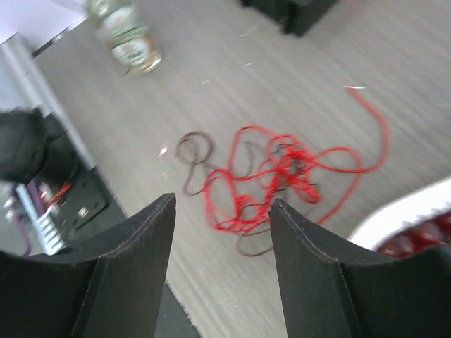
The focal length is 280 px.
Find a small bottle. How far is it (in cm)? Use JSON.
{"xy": [120, 26], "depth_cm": 36.3}
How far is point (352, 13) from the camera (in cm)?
41.8
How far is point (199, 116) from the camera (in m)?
0.418
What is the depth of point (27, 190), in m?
0.440
